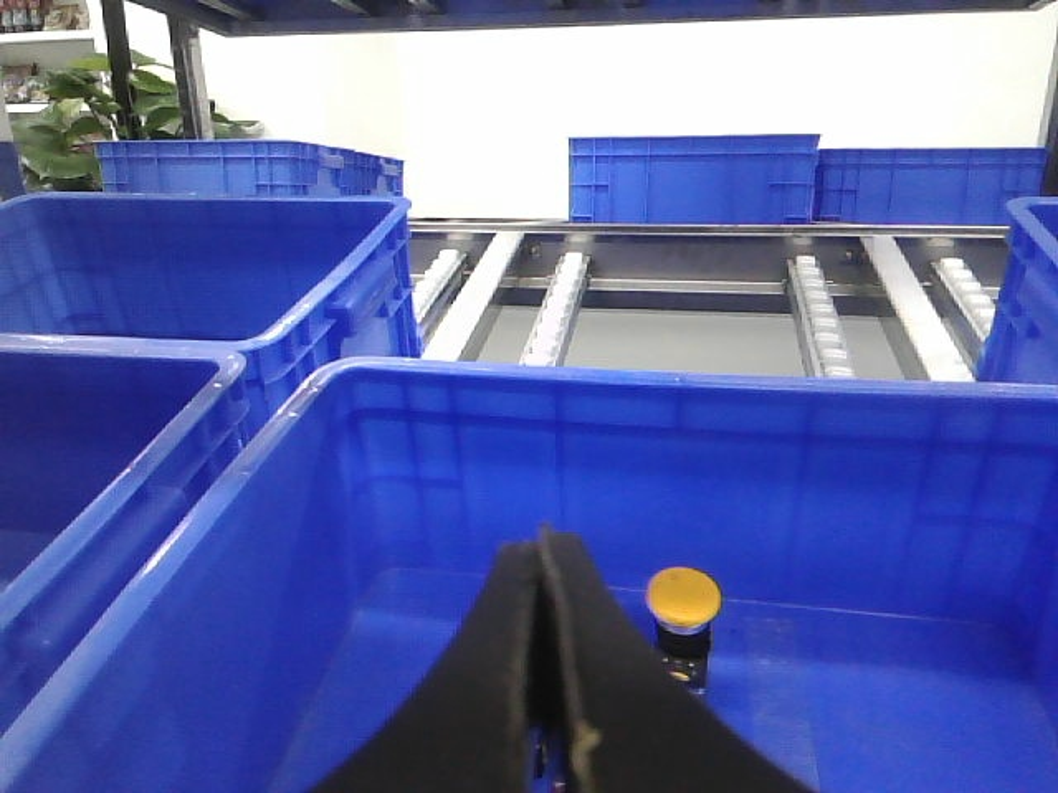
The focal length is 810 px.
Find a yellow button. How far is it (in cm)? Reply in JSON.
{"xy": [681, 593], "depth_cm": 42.9}
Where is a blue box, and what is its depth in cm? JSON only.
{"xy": [237, 169], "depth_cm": 159.0}
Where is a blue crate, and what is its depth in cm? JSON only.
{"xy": [729, 177], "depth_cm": 144.3}
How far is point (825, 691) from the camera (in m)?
0.46
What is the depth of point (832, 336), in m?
0.88
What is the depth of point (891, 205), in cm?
171.3
